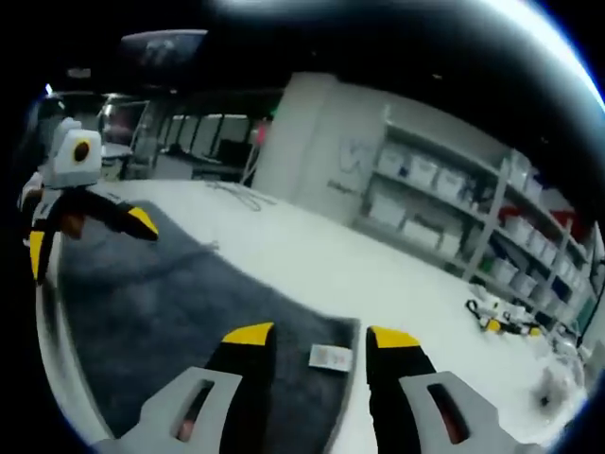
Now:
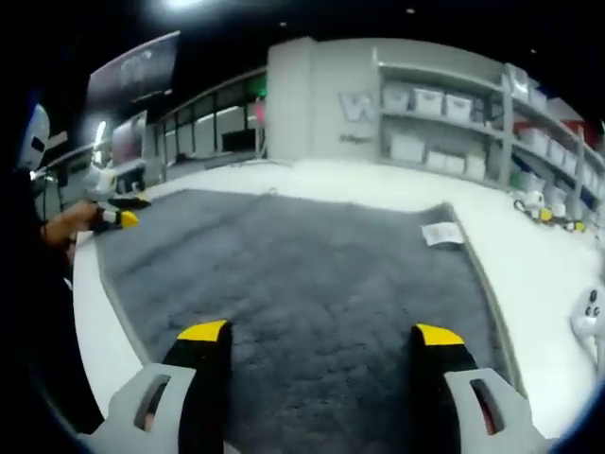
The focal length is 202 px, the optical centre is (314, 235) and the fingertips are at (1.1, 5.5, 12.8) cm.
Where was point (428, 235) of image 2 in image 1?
[314, 355]
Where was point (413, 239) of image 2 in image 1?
[300, 351]
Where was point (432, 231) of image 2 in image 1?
[319, 352]
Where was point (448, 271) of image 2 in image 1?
[310, 398]
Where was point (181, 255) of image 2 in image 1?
[113, 297]
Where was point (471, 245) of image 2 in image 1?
[353, 376]
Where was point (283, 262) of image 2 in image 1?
[176, 342]
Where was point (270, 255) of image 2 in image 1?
[172, 330]
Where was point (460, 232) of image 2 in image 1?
[352, 358]
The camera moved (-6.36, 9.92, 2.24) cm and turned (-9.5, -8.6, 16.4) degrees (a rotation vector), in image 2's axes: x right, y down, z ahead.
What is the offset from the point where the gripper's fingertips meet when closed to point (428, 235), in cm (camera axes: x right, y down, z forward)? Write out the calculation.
In image 1: (314, 355)
Lens distortion: too large to triangulate
Depth: about 20.6 cm
Right of the camera: about 13.1 cm
Down from the camera: about -0.1 cm
From the fingertips = (right, down, depth) - fingertips = (13.1, -0.1, 20.6) - (1.1, 5.5, 12.8) = (12.0, -5.6, 7.8) cm
Between the fingers? no
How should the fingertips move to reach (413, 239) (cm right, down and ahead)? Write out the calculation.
In image 1: (300, 351)
Lens distortion: too large to triangulate
Depth: about 21.7 cm
Right of the camera: about 11.6 cm
Down from the camera: about 0.5 cm
From the fingertips = (right, down, depth) - fingertips = (11.6, 0.5, 21.7) - (1.1, 5.5, 12.8) = (10.5, -5.0, 8.9) cm
Between the fingers? no
